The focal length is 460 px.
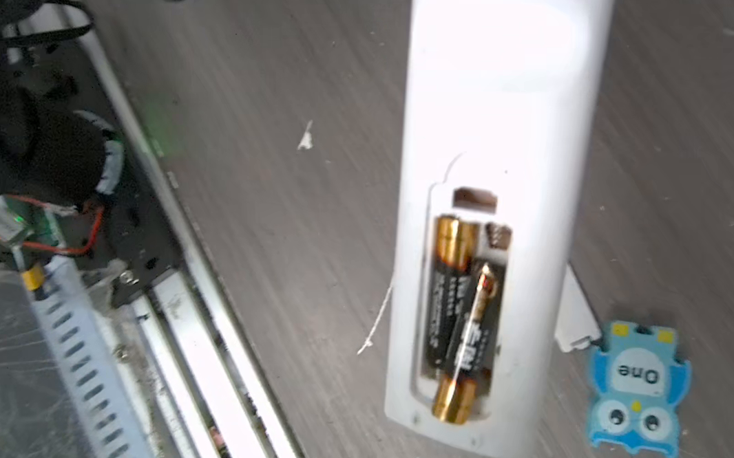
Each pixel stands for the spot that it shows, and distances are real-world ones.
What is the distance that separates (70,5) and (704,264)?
47.5 centimetres

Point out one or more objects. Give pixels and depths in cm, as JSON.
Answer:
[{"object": "blue owl block", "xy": [638, 394], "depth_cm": 23.9}, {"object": "white remote control", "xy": [512, 64], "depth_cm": 10.8}]

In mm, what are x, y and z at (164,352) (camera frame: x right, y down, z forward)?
(-138, 82, 340)

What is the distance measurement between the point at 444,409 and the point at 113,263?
0.977 feet

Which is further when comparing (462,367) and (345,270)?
(345,270)

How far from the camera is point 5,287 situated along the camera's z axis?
1.242 feet

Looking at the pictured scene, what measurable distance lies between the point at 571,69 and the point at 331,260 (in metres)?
0.236

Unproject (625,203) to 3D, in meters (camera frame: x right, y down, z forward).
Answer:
(0.164, -0.015, 0.275)

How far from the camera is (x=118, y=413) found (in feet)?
1.111

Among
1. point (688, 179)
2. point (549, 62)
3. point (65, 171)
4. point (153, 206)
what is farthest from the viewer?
point (153, 206)

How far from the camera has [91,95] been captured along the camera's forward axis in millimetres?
386

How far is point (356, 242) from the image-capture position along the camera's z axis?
1.045 feet

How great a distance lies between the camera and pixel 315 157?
0.337 metres

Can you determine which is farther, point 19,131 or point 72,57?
point 72,57

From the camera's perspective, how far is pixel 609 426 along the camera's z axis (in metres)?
0.240

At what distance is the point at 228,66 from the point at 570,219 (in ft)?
1.035

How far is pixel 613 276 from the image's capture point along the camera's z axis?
269 millimetres

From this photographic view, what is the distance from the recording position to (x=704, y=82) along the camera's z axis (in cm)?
27.4
